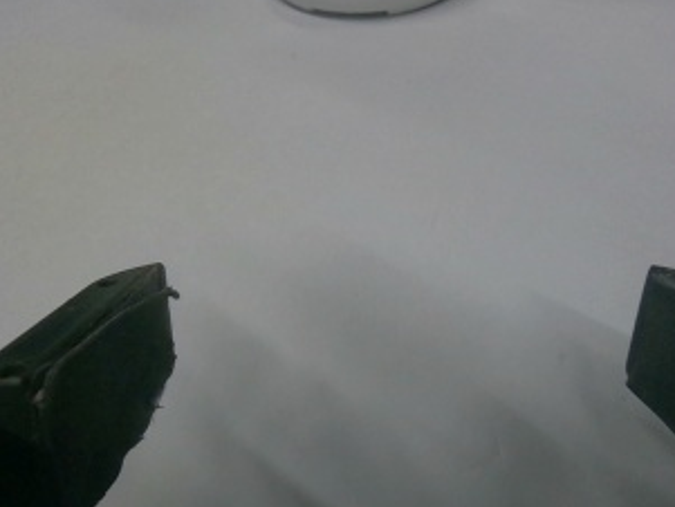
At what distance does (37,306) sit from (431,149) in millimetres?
140

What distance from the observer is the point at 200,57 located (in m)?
0.232

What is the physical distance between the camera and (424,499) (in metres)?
0.107

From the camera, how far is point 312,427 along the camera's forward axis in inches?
4.69

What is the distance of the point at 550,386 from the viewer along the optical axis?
0.121 meters

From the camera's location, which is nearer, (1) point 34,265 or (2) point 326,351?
(2) point 326,351

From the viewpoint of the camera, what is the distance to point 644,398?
0.082 meters

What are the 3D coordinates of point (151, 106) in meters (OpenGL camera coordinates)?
(-0.079, 0.062, -0.209)

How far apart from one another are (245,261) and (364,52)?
0.126m

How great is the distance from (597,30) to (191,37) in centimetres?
19.6

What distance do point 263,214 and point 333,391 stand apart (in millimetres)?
68

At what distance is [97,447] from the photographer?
6.6 centimetres

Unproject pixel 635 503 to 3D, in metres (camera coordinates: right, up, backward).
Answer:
(0.065, -0.055, -0.103)

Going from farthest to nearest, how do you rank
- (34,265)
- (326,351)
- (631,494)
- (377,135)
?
(377,135), (34,265), (326,351), (631,494)

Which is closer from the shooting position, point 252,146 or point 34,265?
point 34,265

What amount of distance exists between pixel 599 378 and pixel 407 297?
54mm

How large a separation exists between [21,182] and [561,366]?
19.4cm

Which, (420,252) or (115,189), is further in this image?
(115,189)

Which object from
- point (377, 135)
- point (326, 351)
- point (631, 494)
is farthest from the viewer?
point (377, 135)

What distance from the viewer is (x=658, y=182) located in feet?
0.532

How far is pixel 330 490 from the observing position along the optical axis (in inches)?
4.32

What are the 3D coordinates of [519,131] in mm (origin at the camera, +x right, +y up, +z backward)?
(69, 46, -183)

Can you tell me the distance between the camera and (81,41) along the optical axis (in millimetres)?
250
